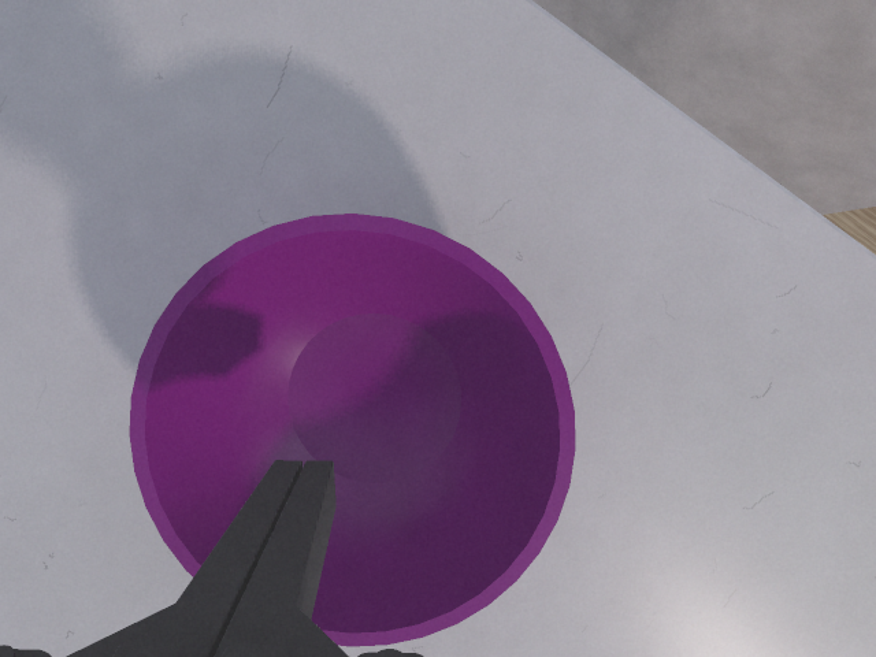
Determine how far the end effector tips are from the bowl at <370, 396>. -> Approximately 0.034 meters.
Determine how far the end effector tips are from pixel <479, 635>. -> Approximately 0.079 meters.
Determine how far the end effector tips are from pixel <778, 590>. -> Approximately 0.132 meters.
Determine how far the end effector tips are from pixel <810, 445>. -> Approximately 0.129 meters.
